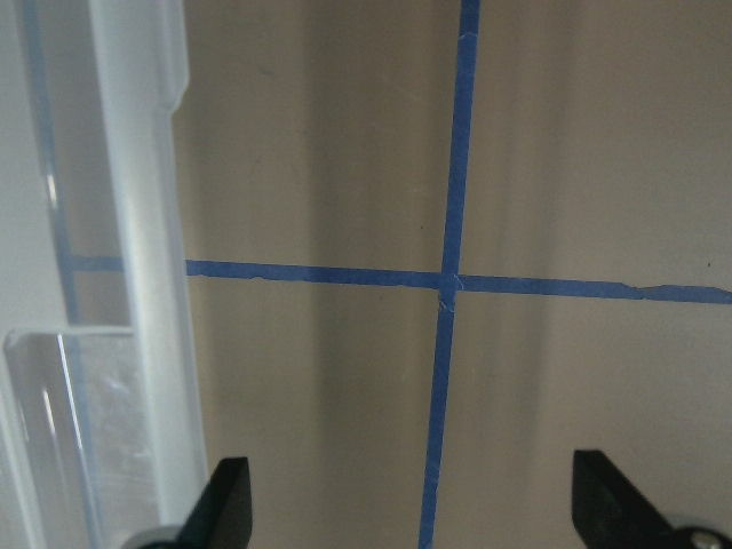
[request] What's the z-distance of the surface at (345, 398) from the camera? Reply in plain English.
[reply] The depth of the surface at (345, 398) is 13.6 inches.
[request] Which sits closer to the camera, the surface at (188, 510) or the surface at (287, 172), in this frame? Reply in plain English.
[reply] Of the two, the surface at (188, 510) and the surface at (287, 172), the one nearest the camera is the surface at (287, 172).
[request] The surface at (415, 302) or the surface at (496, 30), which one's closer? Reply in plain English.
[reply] Measured from the camera, the closer of the surface at (496, 30) and the surface at (415, 302) is the surface at (496, 30).
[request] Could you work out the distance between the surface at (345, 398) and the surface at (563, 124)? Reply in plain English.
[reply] The surface at (563, 124) lies at a distance from the surface at (345, 398) of about 8.2 inches.
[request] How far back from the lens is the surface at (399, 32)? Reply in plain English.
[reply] The range from the camera to the surface at (399, 32) is 11.0 inches.
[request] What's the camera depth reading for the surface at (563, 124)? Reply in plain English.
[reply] In camera coordinates, the surface at (563, 124) has a depth of 11.4 inches.
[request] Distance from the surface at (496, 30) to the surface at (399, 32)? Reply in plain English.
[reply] The distance of the surface at (399, 32) from the surface at (496, 30) is about 2.0 inches.
